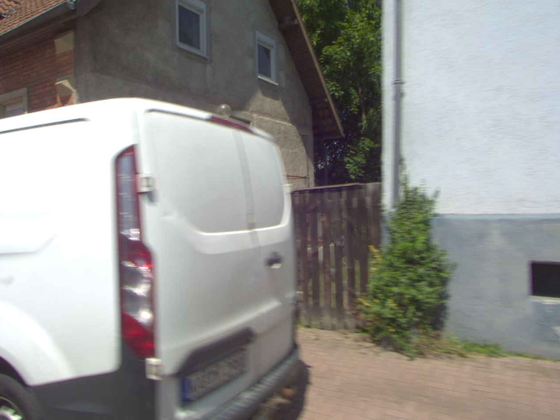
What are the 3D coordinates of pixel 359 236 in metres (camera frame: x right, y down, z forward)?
(0.87, 0.28, 4.92)

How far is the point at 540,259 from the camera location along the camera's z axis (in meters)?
4.12

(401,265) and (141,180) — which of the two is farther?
(401,265)

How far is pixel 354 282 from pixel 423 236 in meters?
0.93

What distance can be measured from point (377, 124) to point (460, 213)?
15.1m

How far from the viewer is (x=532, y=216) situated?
4.21m

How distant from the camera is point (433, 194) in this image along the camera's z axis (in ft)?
15.1

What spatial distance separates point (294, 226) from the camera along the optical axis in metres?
3.00

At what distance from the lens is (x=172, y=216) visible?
1.89 meters

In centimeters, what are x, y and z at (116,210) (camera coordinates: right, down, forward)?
(-71, 0, 181)

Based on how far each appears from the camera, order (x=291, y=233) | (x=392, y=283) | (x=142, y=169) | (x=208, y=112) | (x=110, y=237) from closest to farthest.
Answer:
1. (x=110, y=237)
2. (x=142, y=169)
3. (x=208, y=112)
4. (x=291, y=233)
5. (x=392, y=283)

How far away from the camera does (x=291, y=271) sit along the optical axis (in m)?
2.83

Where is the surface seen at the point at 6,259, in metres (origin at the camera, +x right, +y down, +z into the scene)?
(-1.33, 0.23, 1.96)

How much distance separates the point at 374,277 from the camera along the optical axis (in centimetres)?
482

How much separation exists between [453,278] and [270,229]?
240 centimetres

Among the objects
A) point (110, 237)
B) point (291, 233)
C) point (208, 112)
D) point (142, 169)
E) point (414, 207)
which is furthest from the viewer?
point (414, 207)

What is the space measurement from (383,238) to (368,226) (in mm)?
210

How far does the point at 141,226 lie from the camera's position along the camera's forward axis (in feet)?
5.88

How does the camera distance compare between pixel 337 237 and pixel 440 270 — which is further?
pixel 337 237

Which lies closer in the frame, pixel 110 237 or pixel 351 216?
pixel 110 237

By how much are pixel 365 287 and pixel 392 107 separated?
6.19 feet

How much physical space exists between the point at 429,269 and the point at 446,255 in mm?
237

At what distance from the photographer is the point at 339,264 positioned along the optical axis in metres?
5.12
